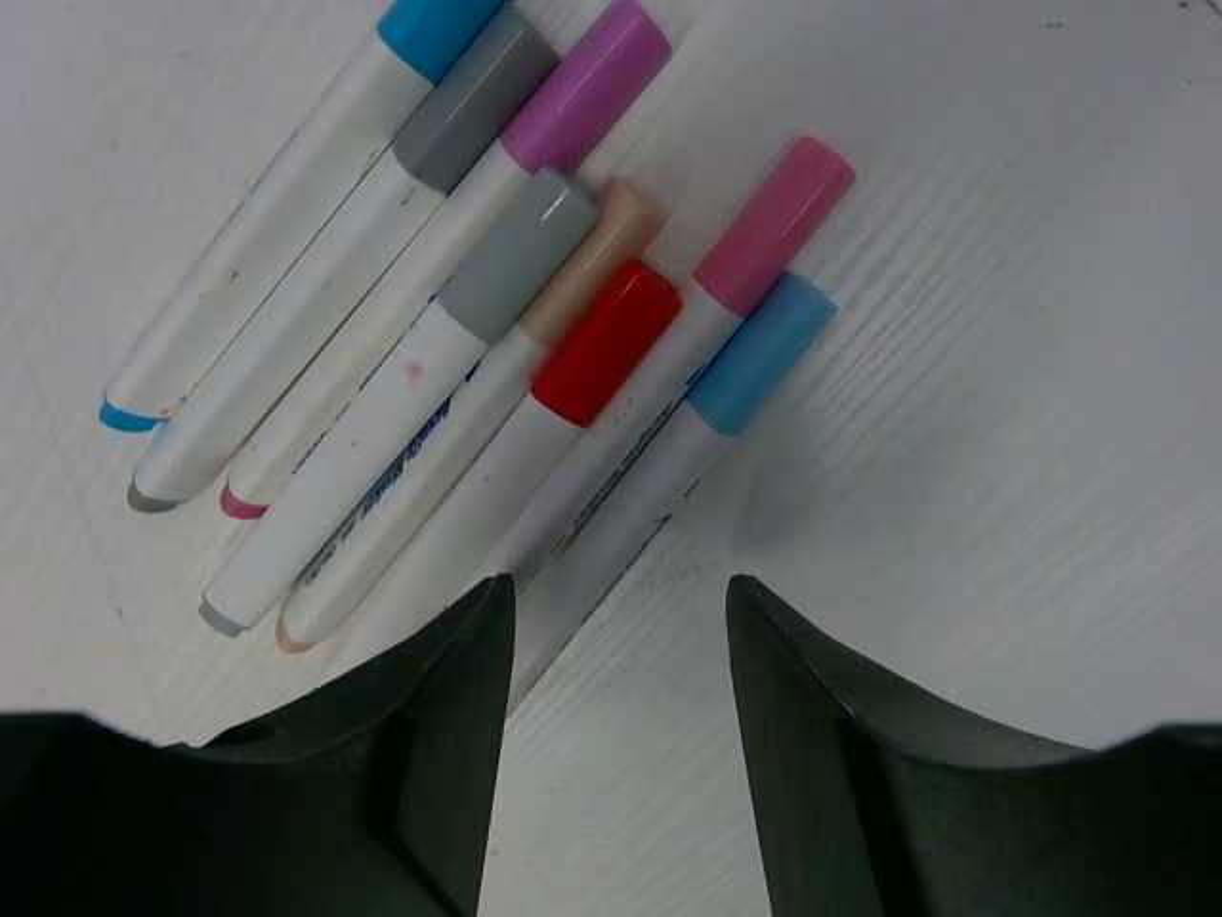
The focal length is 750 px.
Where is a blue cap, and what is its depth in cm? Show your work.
Position in the image: (770, 344)
Opposite edges: (708, 422), (815, 288)
Size in the image = √((815 − 708)² + (422 − 288)²) = 171 px
Real size ≈ 3.1 cm
Distance from the camera = focal length × real size ÷ size in the image = 750 × 3.1 ÷ 171 = 13.6 cm
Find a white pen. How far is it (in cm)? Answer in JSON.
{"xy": [422, 37], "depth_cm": 12.4}
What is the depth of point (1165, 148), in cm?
12.9
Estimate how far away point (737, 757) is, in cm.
18.4
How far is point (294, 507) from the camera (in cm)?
15.8
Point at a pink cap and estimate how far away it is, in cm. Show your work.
Position in the image: (804, 190)
Opposite edges: (716, 300), (833, 151)
Size in the image = √((833 − 716)² + (300 − 151)²) = 189 px
Real size ≈ 3.2 cm
Distance from the camera = focal length × real size ÷ size in the image = 750 × 3.2 ÷ 189 = 12.7 cm
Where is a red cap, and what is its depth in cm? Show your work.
Position in the image: (634, 310)
Opposite edges: (555, 411), (661, 276)
Size in the image = √((661 − 555)² + (411 − 276)²) = 172 px
Real size ≈ 3.2 cm
Distance from the camera = focal length × real size ÷ size in the image = 750 × 3.2 ÷ 172 = 14.0 cm
